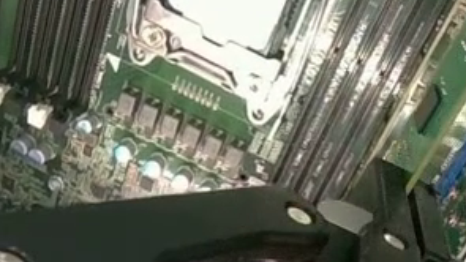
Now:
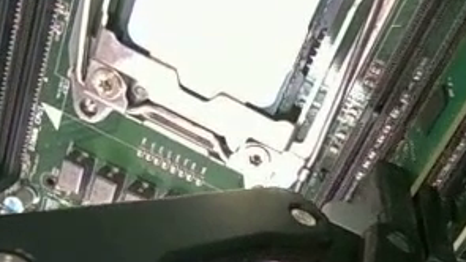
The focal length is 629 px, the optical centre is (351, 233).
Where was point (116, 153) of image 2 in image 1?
[157, 88]
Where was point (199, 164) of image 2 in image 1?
[215, 94]
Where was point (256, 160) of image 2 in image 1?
[254, 88]
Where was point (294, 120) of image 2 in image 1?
[280, 59]
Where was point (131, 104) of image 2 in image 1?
[169, 51]
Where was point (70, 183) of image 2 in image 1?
[125, 109]
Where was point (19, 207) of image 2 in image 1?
[89, 128]
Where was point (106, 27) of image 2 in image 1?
out of view
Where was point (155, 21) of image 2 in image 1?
out of view
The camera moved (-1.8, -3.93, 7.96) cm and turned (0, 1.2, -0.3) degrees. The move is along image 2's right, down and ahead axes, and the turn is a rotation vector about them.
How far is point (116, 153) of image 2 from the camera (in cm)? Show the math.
Same point in image 1: (157, 88)
Lens distortion: small
Without the rotation = (157, 88) rotated by (0, -1.2, 0.3) degrees = (143, 86)
Shift in y = 86 − 153 = -67 px
Pixels from centre = 86 − 233 = -147 px
Depth = (focal length × move down − pixels from centre × move ahead) ÷ shift = (629 × (-3.93) − (-147) × 7.96) ÷ (-67) = (-2471.97 − (-1170.12)) ÷ (-67) = -1301.85 ÷ (-67) = 19.4 cm
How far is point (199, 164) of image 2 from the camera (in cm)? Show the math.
Same point in image 1: (215, 94)
Lens distortion: small
Without the rotation = (215, 94) rotated by (0, -1.2, 0.3) degrees = (202, 93)
Shift in y = 93 − 164 = -71 px
Pixels from centre = 93 − 233 = -140 px
Depth = (focal length × move down − pixels from centre × move ahead) ÷ shift = (629 × (-3.93) − (-140) × 7.96) ÷ (-71) = (-2471.97 − (-1114.4)) ÷ (-71) = -1357.57 ÷ (-71) = 19.1 cm
